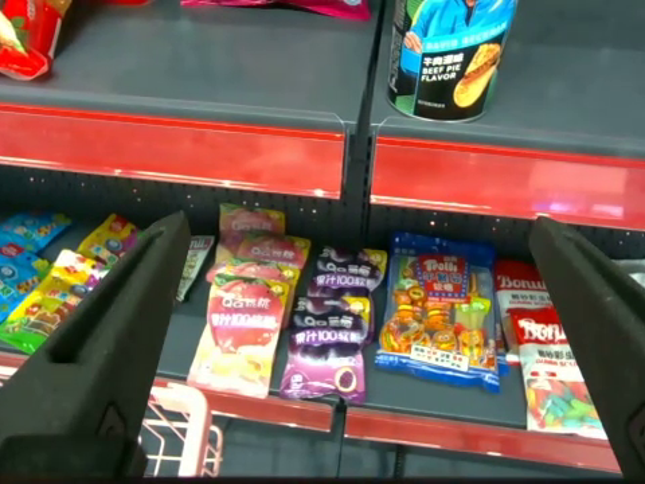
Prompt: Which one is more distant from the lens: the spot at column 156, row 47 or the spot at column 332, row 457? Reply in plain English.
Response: The spot at column 332, row 457, by depth.

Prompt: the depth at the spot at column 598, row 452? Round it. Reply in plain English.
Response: Estimated at 54 centimeters.

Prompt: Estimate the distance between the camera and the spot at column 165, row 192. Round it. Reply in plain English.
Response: Around 73 centimeters.

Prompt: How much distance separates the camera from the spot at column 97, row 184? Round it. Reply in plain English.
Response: Maybe 73 centimeters.

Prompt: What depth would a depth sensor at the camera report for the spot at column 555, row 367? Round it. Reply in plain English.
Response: Maybe 56 centimeters.

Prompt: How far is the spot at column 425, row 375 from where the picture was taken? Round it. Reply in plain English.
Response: About 56 centimeters.

